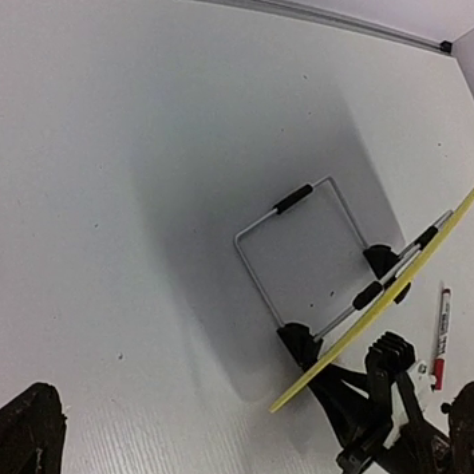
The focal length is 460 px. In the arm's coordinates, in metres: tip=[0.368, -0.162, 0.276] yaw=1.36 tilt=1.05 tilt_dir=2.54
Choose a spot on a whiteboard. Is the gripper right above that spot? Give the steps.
Whiteboard: pixel (62, 151)
Going straight down, the gripper lands at: (60, 391)
Offset right in the picture ≈ -0.029 m
Offset up in the picture ≈ 0.193 m
Picture right, in the arm's axes = (cos(yaw), sin(yaw)) = (cos(1.36), sin(1.36)) = (0.209, 0.978)
Picture up, in the arm's axes = (-sin(yaw), cos(yaw)) = (-0.978, 0.209)
Move = offset right · picture right + offset up · picture up = -0.029 · (0.209, 0.978) + 0.193 · (-0.978, 0.209) = (-0.195, 0.012) m
Goal = tip + move = (0.368, -0.162) + (-0.195, 0.012) = (0.173, -0.150) m
Length of the move = √((-0.195)² + 0.012²) = 0.195 m
Lined up (within 0.02 m)? 0.195 ≥ 0.02, so no
